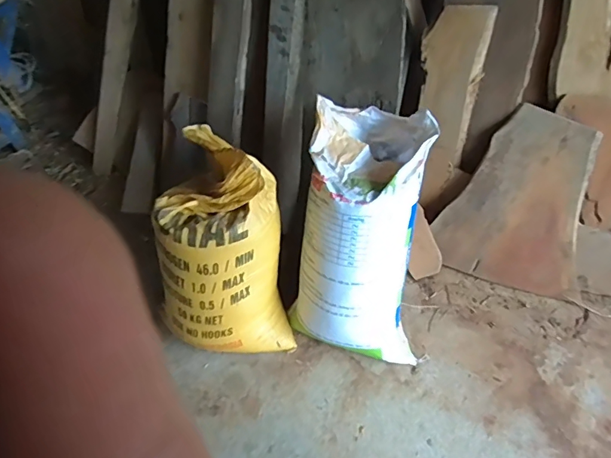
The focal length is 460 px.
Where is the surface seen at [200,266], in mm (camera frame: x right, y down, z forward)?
(-290, 105, 1259)

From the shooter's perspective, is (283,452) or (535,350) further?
(535,350)

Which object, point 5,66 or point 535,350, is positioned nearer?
point 535,350

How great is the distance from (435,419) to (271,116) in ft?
3.929

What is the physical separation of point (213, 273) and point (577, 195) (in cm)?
126.2

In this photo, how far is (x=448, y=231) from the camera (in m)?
1.744

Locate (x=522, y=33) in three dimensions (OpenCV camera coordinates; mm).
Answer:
(696, -628, 1463)

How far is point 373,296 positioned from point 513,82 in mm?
876

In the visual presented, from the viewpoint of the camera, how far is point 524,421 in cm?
138.6

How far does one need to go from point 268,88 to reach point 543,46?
93.9 cm

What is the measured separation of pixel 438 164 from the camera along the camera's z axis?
1735 mm

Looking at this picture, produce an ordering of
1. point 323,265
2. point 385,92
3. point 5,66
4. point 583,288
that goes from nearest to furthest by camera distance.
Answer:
point 323,265, point 385,92, point 583,288, point 5,66

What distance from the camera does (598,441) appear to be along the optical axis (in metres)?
1.337

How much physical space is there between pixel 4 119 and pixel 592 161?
265.2cm

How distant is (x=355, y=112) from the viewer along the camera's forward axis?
143.3 centimetres

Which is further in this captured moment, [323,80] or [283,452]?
[323,80]

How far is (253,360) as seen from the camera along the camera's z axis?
159.7 cm

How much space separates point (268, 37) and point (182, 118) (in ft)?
1.715

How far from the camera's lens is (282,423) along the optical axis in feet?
4.742

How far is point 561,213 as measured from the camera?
5.288 feet

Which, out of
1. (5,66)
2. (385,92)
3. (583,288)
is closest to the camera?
(385,92)

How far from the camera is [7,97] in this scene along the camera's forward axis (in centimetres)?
227.6

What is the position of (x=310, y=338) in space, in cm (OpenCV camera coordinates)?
(1.8, 38.5, 161.0)
